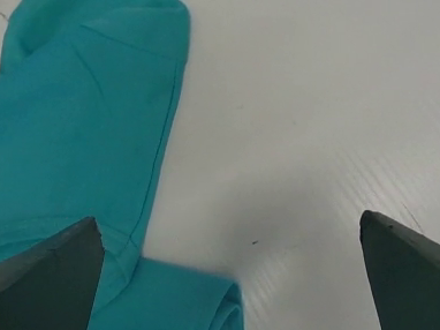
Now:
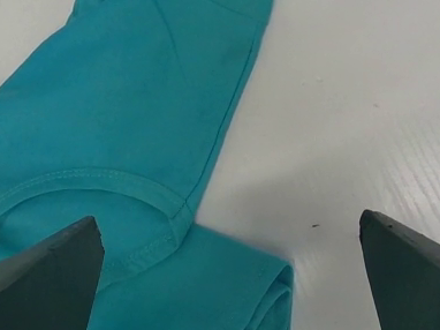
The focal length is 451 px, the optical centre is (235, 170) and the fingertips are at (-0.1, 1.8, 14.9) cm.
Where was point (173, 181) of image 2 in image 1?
[116, 220]
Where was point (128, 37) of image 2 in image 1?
[56, 88]
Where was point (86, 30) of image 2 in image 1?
[15, 86]
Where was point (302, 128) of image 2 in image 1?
[233, 154]
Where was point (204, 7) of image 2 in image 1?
[125, 52]
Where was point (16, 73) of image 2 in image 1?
out of view
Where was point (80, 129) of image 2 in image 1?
[19, 182]
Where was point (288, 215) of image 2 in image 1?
[229, 236]
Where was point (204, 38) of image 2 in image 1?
[128, 81]
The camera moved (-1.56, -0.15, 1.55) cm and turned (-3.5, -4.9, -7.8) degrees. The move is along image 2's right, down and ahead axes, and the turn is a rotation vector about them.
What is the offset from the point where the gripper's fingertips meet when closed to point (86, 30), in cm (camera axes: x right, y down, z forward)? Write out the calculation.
Match in image 1: (15, 86)
Lens distortion: small, but there's too little parallax to triangulate reliably
Estimated depth ≈ 29.6 cm
Right of the camera = (x - centre x) × depth / focal length = (86 - 235) × 29.6 / 451 = -9.8 cm
Down from the camera = (y - centre y) × depth / focal length = (30 - 170) × 29.6 / 451 = -9.2 cm
Offset = (right, down, depth) - fingertips = (-9.8, -9.2, 29.6) - (-0.1, 1.8, 14.9) = (-9.7, -11.0, 14.7) cm
Between the fingers? no
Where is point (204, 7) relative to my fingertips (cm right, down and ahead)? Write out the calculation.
Match in image 1: (125, 52)
Lens distortion: small
With the camera's turn undone = (125, 52) rotated by (3.5, 4.9, 7.8) degrees = (182, 13)
Shift in x = 182 - 204 = -22 px
Pixels from centre = 182 - 235 = -53 px
Depth = (focal length × move right - pixels from centre × move ahead) / shift = (451 × (-1.56) - (-53) × 1.55) / (-22) = (-703.56 - (-82.15)) / (-22) = -621.41 / (-22) = 28.2 cm
Right of the camera = (x - centre x) × depth / focal length = (204 - 235) × 28.2 / 451 = -1.9 cm
Down from the camera = (y - centre y) × depth / focal length = (7 - 170) × 28.2 / 451 = -10.2 cm
Offset = (right, down, depth) - fingertips = (-1.9, -10.2, 28.2) - (-0.1, 1.8, 14.9) = (-1.8, -12.0, 13.3) cm
Between the fingers? no
